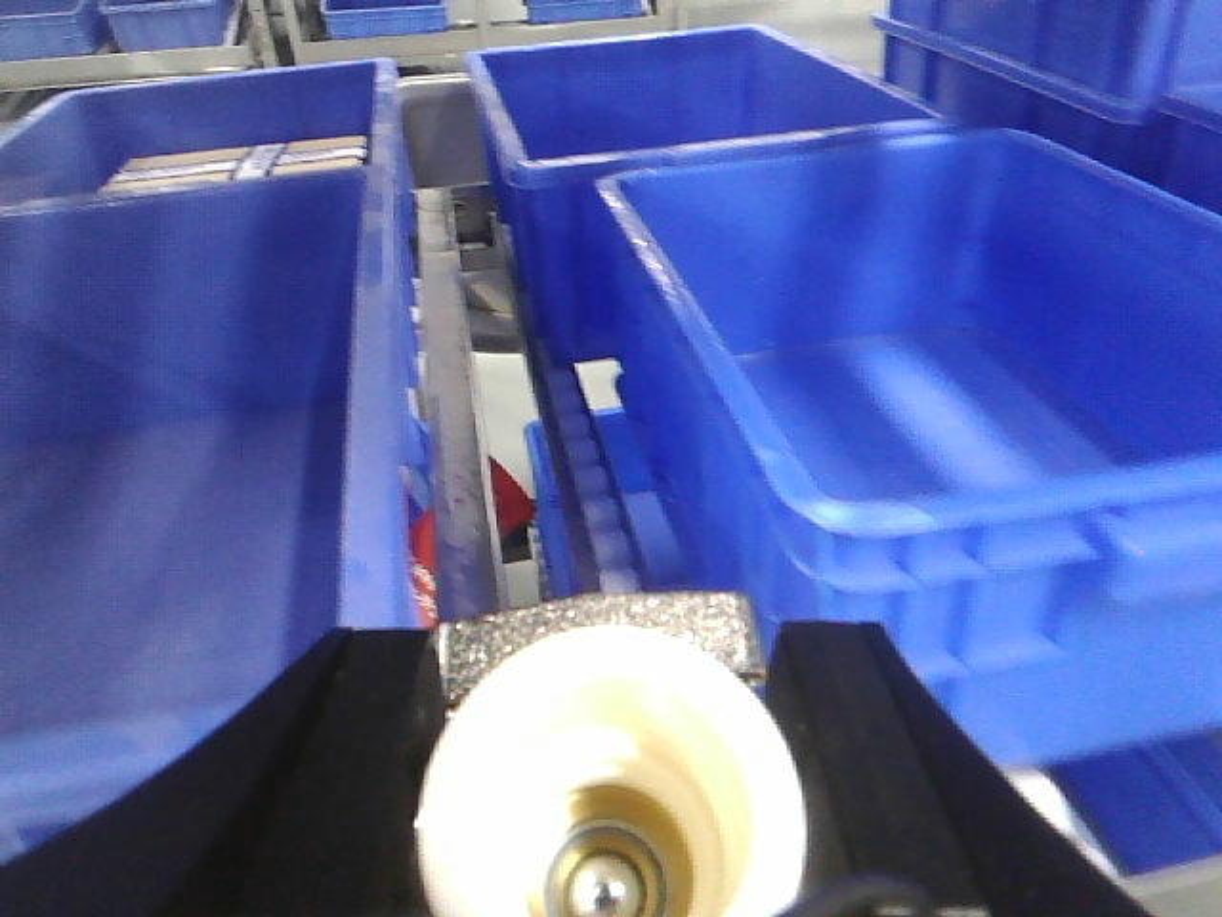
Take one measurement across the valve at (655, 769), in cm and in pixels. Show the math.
Real span: about 3.9 cm
Endpoints: (428, 769), (795, 769)
Span in pixels = 795 - 428 = 367 px
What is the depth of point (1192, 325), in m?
0.562
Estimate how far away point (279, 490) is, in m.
0.624
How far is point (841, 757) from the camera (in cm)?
9.1
